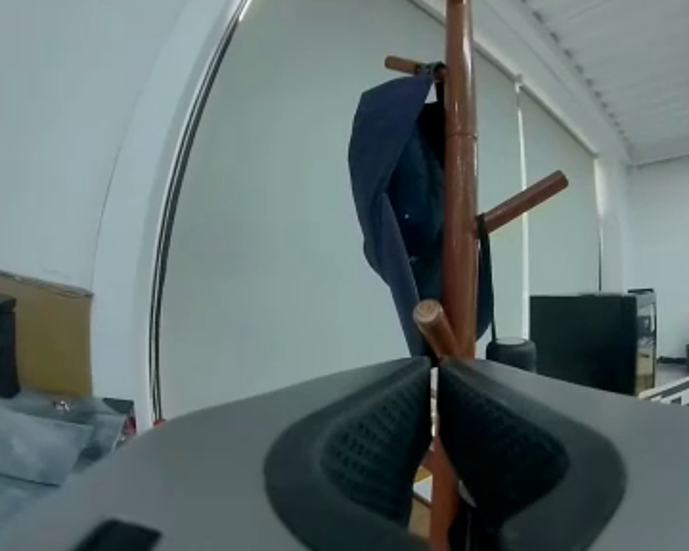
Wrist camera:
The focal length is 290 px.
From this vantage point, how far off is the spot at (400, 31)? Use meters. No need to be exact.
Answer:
1.2 m
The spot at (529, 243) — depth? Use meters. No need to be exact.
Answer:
1.7 m
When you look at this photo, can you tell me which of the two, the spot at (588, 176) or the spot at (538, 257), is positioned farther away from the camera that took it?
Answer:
the spot at (588, 176)
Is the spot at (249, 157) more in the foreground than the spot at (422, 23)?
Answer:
yep
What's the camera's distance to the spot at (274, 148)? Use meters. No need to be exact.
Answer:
1.0 m
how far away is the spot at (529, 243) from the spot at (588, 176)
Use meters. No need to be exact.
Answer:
1.8 m
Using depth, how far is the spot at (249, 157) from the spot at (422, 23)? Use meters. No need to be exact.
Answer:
1.3 m
